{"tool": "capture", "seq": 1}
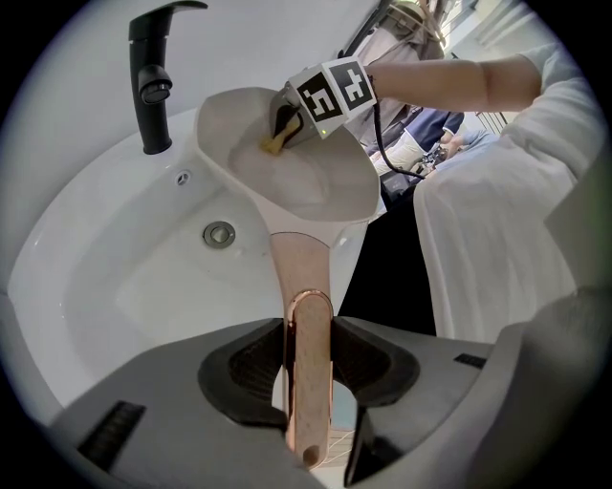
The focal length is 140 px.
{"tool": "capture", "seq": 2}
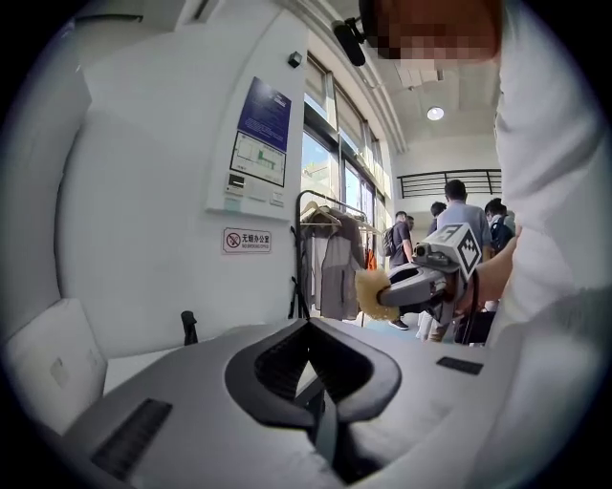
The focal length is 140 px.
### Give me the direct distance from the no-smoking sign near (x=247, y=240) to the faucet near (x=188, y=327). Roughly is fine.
430mm.

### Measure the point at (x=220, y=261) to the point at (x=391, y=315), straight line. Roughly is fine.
620mm.

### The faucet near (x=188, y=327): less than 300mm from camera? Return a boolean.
False

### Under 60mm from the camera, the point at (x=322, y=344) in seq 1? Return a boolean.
False

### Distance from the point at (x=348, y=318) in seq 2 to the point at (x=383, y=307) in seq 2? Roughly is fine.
826mm.

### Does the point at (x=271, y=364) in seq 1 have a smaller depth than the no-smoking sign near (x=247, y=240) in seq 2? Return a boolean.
True

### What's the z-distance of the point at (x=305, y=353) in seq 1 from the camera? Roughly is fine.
81mm.

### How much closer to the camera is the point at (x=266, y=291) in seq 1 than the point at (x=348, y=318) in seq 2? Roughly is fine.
637mm.

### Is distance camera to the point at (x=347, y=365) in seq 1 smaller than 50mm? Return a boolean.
False

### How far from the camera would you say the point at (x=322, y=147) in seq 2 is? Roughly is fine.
1663mm.

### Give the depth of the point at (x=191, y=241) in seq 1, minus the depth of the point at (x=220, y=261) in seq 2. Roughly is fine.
-333mm.

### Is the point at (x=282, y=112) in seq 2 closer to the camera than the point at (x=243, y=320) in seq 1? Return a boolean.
False

